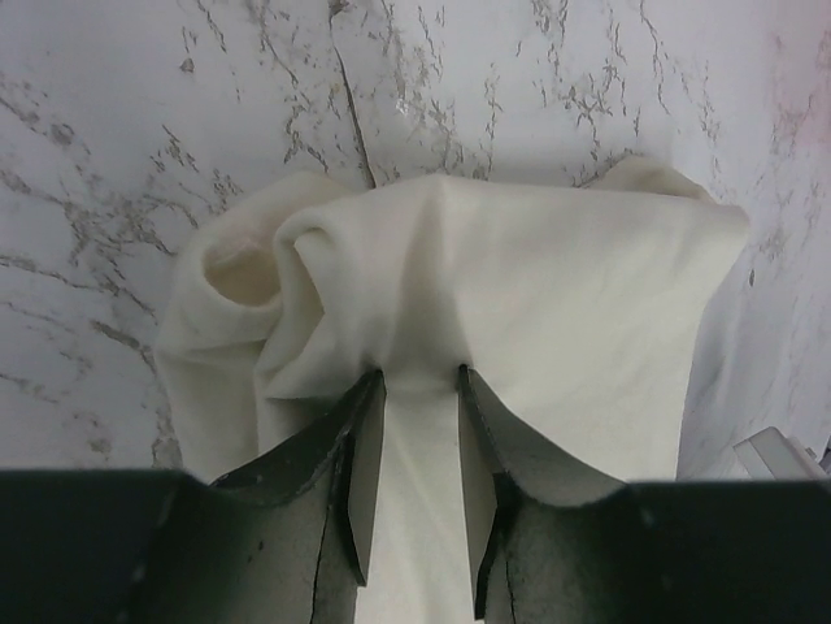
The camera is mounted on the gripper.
**Question:** How far left or right should I steer the arm to line up with the cloth at (569, 293)? (in inches) Answer in JSON. Count right as positive.
**Answer:** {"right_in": 1.9}

**Question:** What's the forward offset of the cloth at (569, 293) from the fingertips along the tool axis? (in inches) Answer in JSON.
**Answer:** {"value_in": 1.0}

